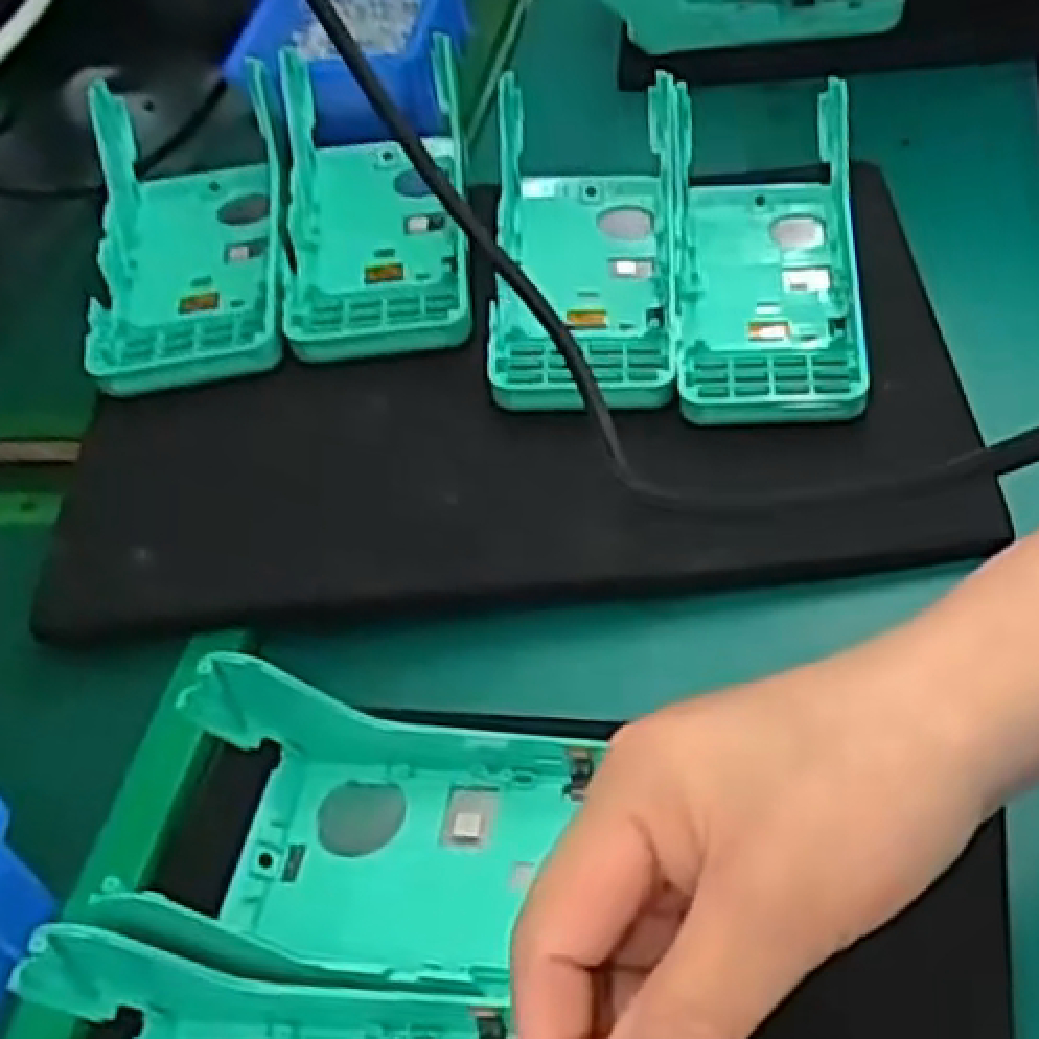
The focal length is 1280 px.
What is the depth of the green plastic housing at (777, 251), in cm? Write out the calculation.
Edges: (682, 84), (699, 426)
True size: about 14.3 cm
Apparent size = sqrt((699 - 682)^2 + (426 - 84)^2) = 342 px
Distance = focal length * true size / apparent size = 1280 * 14.3 / 342 = 53.5 cm
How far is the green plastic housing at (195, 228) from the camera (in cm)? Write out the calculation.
Edges: (105, 82), (109, 396)
True size: about 13.7 cm
Apparent size = sqrt((109 - 105)^2 + (396 - 82)^2) = 314 px
Distance = focal length * true size / apparent size = 1280 * 13.7 / 314 = 55.8 cm
